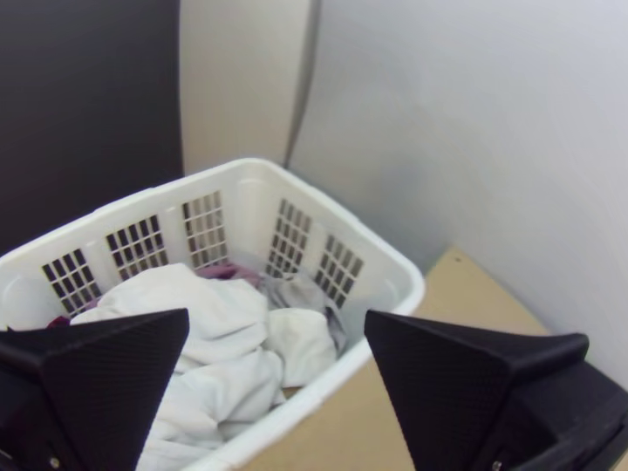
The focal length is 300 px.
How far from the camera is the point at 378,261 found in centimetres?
43.3

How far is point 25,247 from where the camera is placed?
0.30 meters

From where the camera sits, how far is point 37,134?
540 millimetres

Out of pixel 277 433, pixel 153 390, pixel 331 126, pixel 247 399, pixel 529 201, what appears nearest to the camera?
pixel 153 390

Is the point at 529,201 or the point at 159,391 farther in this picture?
the point at 529,201

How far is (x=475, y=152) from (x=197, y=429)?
515 millimetres

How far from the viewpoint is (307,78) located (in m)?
0.55

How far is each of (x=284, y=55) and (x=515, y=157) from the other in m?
0.48

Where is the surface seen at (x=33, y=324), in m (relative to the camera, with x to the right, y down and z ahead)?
(-0.447, 0.146, 0.311)

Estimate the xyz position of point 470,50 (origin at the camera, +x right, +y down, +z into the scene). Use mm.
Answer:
(233, -261, 327)

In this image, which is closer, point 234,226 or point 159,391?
point 159,391

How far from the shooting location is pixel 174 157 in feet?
3.34

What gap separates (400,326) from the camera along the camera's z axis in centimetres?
8.6

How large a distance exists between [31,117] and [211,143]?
57.8 cm

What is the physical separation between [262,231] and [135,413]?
0.54 m

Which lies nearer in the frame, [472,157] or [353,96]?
[472,157]

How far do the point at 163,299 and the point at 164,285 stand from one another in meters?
0.03

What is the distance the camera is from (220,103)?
760mm

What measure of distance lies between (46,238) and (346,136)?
548 millimetres

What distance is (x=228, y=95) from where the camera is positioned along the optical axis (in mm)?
720

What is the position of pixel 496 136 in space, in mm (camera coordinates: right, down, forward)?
(270, -142, 363)

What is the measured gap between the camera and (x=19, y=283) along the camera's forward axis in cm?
29.3

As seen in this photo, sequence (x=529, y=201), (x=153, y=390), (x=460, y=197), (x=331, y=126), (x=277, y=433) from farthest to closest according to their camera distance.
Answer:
(x=331, y=126), (x=460, y=197), (x=529, y=201), (x=277, y=433), (x=153, y=390)
